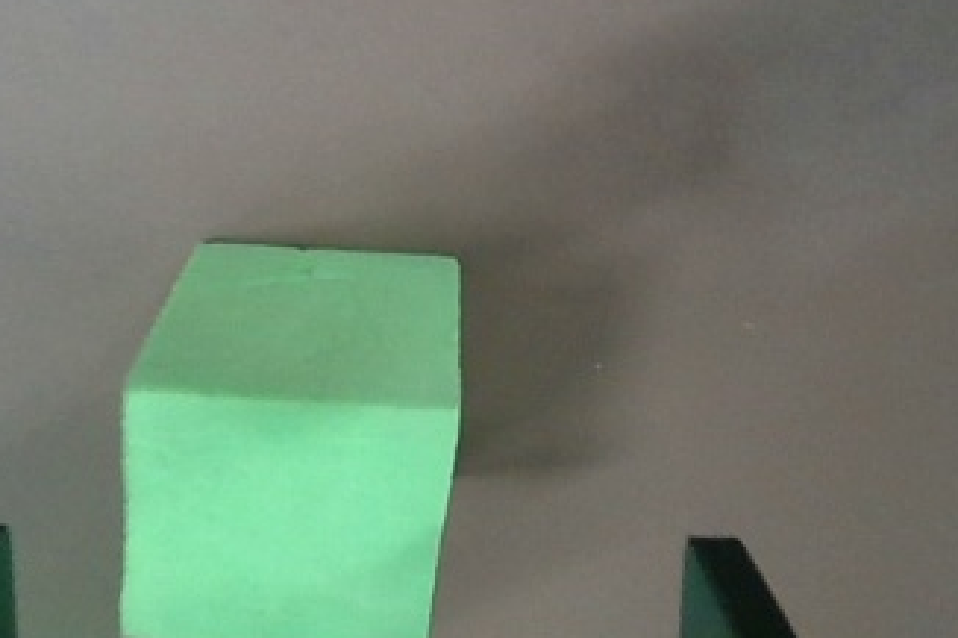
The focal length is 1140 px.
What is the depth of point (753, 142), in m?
0.239
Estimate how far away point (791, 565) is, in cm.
27.9
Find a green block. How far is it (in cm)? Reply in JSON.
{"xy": [298, 377], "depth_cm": 20.0}
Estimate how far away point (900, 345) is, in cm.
25.6
